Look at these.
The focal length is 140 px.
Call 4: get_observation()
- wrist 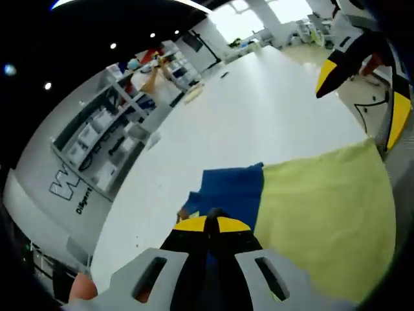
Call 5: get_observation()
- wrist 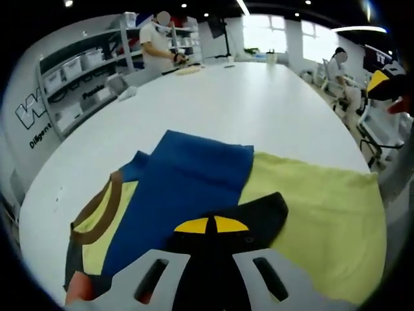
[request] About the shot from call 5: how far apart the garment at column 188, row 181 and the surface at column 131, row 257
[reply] 109 mm
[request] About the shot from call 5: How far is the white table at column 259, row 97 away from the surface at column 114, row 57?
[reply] 2451 mm
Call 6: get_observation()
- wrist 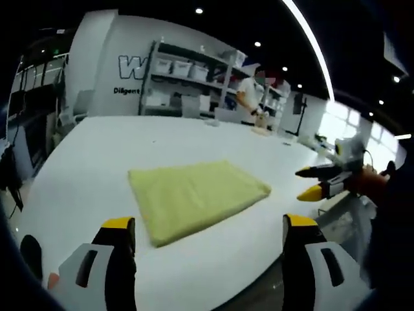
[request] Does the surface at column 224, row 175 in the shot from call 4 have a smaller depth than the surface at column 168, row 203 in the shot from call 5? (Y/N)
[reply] N
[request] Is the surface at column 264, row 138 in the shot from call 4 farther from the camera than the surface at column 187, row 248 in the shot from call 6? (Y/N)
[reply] Y
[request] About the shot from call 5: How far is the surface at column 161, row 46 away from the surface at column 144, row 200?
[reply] 1481 mm
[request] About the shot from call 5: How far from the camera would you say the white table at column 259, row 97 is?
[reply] 350 mm
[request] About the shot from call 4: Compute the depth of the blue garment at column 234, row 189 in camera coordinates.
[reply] 253 mm
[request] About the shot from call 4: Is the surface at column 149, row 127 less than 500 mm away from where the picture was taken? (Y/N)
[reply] N
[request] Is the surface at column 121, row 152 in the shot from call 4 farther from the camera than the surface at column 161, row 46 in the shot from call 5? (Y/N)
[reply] Y
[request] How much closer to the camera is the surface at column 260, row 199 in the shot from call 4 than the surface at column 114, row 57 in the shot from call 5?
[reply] 1177 mm
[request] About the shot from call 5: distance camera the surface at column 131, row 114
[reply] 401 mm
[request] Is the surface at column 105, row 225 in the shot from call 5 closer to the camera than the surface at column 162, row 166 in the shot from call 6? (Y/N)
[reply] Y
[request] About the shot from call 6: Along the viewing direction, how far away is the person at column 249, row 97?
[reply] 1696 mm
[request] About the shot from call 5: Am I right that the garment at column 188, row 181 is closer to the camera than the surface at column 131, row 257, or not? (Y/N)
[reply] N
